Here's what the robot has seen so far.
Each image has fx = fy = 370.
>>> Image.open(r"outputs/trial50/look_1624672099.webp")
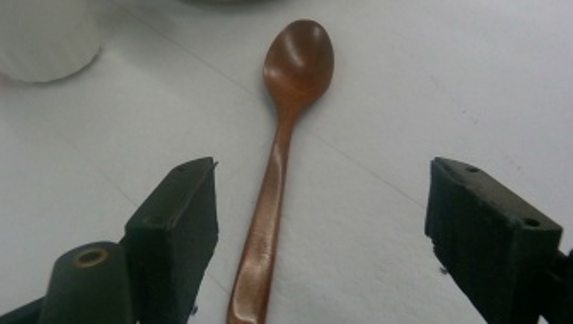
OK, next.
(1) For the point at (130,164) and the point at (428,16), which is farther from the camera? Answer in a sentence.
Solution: The point at (428,16) lies farther out.
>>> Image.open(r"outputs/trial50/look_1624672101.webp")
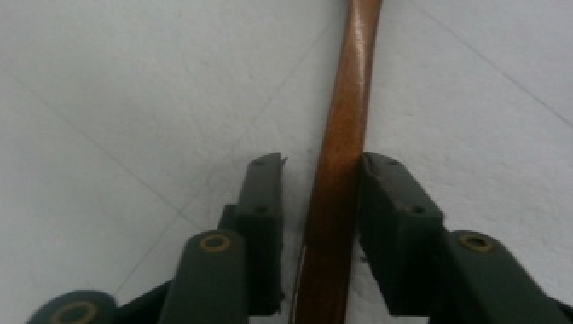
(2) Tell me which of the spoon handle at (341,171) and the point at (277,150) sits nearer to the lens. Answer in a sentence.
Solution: The spoon handle at (341,171) is the nearer one.
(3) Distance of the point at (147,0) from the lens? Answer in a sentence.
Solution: That's 11 centimetres.
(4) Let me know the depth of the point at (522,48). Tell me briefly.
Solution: Maybe 11 centimetres.
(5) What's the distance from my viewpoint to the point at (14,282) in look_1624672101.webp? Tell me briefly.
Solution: Approximately 12 centimetres.
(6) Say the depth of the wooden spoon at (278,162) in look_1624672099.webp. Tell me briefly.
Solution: Around 19 centimetres.
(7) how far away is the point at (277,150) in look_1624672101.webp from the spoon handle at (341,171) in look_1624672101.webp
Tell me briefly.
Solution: About 3 centimetres apart.
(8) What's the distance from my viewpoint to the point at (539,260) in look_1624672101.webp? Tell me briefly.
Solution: Close to 11 centimetres.
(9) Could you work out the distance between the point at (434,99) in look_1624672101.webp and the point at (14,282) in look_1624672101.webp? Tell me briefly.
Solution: Roughly 14 centimetres.
